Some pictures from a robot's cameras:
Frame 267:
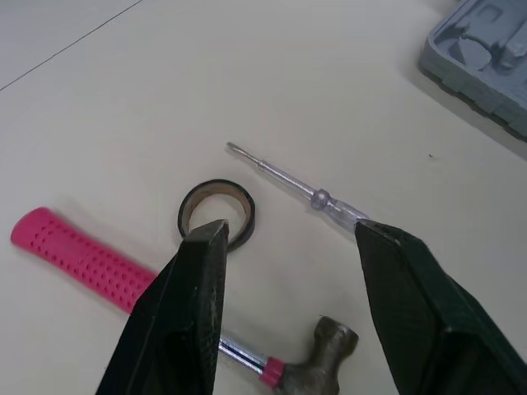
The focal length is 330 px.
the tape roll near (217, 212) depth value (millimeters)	186
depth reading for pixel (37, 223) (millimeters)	171
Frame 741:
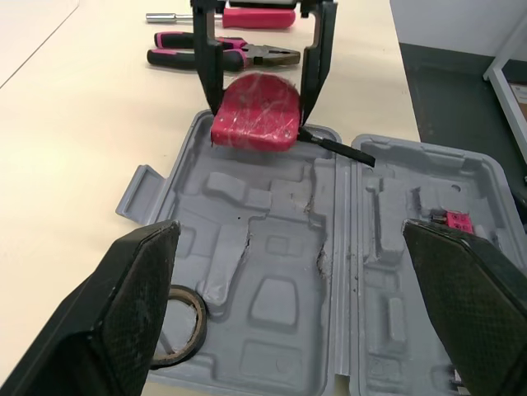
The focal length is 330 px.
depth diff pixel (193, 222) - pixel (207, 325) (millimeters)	33
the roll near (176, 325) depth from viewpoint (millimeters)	179
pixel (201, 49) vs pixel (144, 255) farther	pixel (201, 49)
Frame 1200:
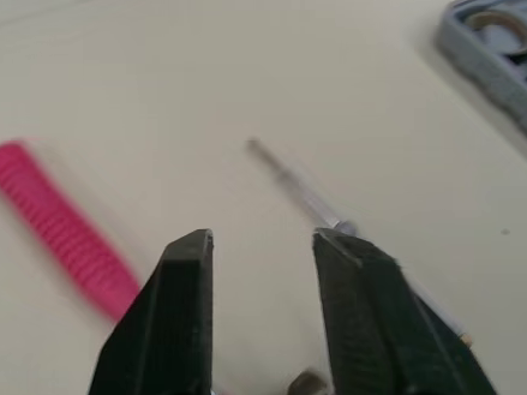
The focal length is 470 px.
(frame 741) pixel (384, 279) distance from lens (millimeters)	205
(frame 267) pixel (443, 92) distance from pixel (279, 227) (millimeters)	153
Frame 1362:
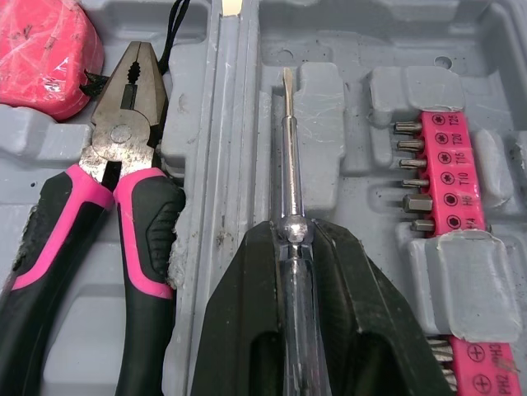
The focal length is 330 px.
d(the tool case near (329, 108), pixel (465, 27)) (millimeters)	77
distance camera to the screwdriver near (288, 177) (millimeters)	108
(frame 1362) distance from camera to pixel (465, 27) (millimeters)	140
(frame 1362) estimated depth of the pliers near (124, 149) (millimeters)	118
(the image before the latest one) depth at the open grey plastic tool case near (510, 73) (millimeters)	274
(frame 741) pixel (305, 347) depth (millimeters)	180
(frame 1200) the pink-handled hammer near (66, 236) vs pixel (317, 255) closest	pixel (317, 255)
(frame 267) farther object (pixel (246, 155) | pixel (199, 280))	pixel (246, 155)
